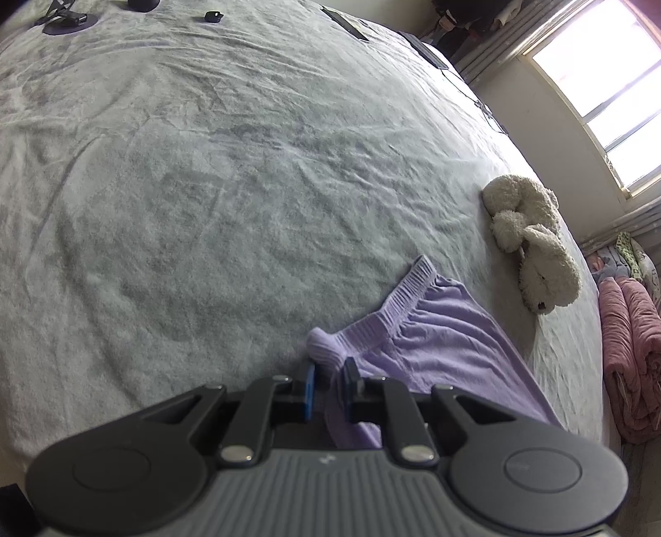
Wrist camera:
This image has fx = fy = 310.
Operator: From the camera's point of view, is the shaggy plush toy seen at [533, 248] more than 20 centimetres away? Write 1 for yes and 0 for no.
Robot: 1
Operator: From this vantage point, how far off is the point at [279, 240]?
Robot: It's about 22.9 centimetres away.
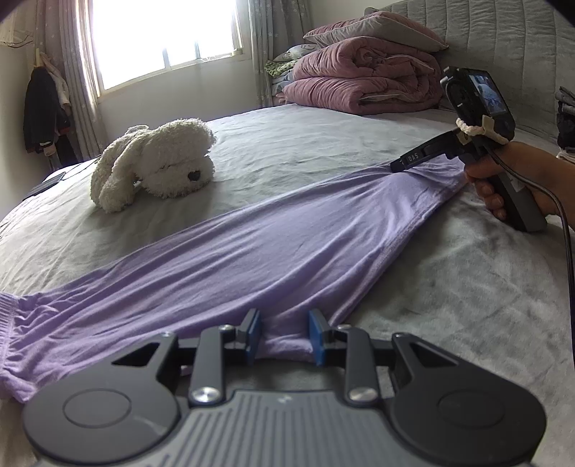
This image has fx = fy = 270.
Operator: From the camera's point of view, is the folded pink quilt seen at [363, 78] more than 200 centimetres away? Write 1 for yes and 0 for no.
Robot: 0
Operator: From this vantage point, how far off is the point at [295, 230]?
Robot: It's about 23.3 centimetres away.
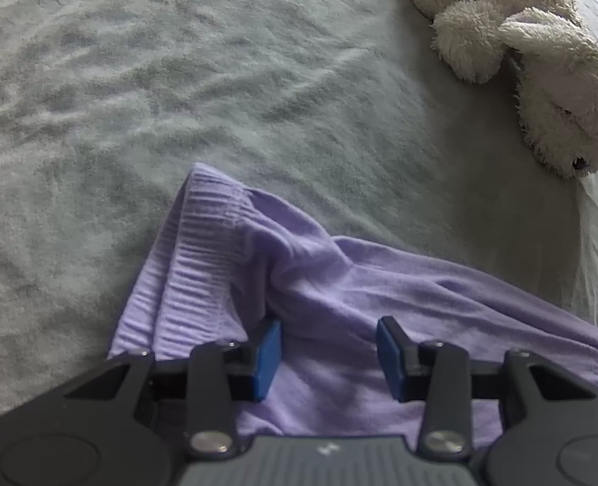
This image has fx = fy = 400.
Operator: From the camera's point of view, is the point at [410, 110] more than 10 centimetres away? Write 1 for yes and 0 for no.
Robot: 1
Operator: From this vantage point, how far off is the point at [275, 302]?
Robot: It's about 16.1 centimetres away.
